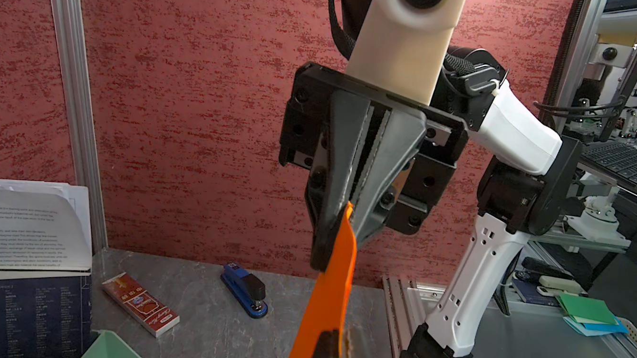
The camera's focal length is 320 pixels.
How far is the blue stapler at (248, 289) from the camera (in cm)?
70.7
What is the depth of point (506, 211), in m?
0.445
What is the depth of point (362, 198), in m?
0.136
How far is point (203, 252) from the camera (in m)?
0.831
